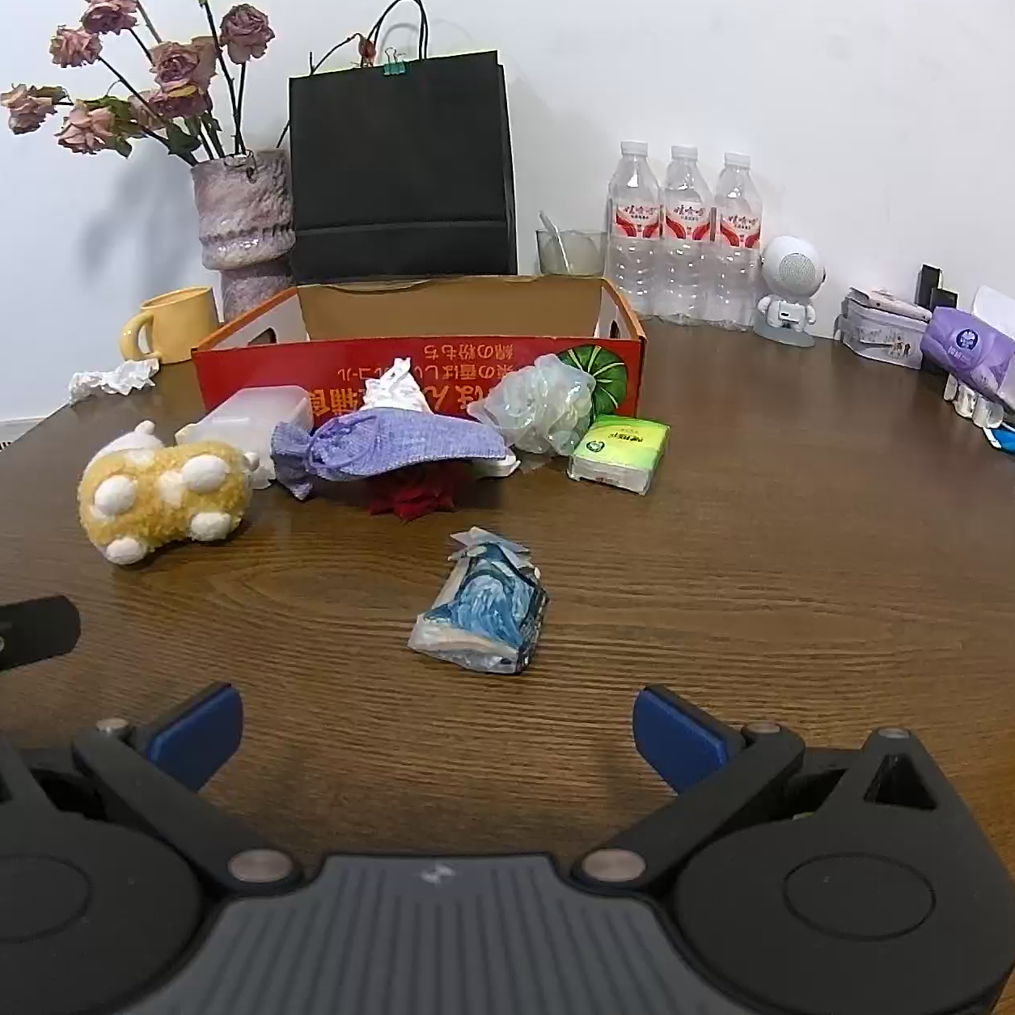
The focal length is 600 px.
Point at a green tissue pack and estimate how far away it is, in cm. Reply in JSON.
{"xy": [621, 450], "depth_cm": 35.0}
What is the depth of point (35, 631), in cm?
15.1
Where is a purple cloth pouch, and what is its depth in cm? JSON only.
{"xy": [407, 446], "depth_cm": 30.4}
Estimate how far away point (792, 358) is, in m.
0.576
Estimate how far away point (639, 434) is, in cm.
36.3
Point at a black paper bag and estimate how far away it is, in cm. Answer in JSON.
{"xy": [403, 167], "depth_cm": 57.6}
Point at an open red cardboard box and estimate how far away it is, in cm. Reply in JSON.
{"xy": [293, 373], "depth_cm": 41.5}
